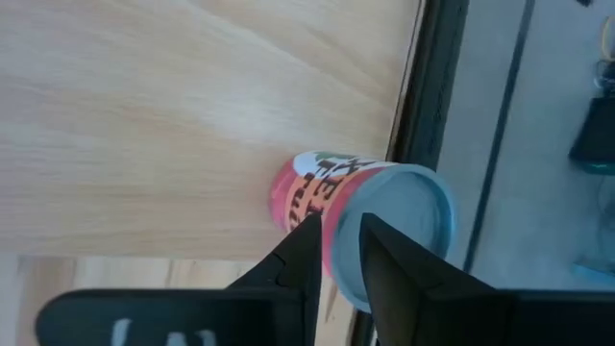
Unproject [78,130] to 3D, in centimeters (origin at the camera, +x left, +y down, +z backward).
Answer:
(10.4, -2.0, -13.8)

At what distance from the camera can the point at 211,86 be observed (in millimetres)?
157

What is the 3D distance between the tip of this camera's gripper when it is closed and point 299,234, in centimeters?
2.7

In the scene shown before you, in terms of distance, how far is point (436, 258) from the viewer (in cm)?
7.0

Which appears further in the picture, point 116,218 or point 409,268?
point 116,218

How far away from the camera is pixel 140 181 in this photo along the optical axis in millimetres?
151

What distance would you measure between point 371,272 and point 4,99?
159 millimetres

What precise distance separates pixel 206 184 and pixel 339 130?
0.276 feet

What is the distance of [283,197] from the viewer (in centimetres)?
17.5

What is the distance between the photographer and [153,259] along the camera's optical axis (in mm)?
164

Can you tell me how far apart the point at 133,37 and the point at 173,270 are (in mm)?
118

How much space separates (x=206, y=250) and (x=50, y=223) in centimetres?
7.1

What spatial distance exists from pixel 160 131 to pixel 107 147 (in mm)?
24

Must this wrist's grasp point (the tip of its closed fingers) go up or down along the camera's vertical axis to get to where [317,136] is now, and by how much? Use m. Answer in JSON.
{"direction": "up", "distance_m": 0.041}

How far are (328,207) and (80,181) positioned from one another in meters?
0.114

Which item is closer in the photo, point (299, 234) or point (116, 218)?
point (299, 234)

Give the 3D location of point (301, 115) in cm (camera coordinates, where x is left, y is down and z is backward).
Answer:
(0.6, -3.4, -17.9)

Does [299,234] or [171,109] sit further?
[171,109]

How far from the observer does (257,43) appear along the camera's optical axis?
0.533ft

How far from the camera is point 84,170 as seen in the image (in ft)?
0.462

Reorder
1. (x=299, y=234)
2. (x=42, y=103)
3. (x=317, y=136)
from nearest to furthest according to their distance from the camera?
(x=299, y=234) → (x=42, y=103) → (x=317, y=136)

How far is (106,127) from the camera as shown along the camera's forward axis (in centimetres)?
14.2

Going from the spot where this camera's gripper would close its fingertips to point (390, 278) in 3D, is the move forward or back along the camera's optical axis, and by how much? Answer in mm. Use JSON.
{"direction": "back", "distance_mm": 38}

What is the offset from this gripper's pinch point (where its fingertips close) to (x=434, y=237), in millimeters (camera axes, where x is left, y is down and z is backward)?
(-50, 12, -44)

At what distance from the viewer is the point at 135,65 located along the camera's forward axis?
0.143m

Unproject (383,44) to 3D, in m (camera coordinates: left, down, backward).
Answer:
(-0.045, -0.081, -0.193)

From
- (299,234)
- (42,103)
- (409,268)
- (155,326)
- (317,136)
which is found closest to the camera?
(155,326)
